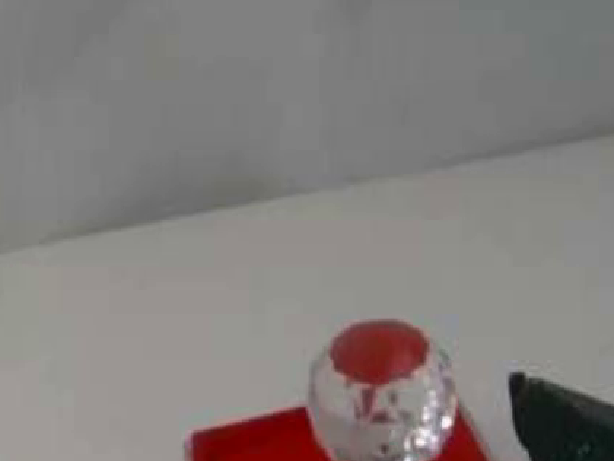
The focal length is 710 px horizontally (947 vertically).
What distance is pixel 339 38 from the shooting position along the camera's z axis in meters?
0.399

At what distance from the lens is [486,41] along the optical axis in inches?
15.96

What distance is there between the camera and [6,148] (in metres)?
0.405

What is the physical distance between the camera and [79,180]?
0.414 meters

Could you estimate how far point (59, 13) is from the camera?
0.384 meters

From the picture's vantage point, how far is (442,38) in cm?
40.3

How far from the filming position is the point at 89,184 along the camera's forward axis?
1.363ft

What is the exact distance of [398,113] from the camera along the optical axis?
41.4cm
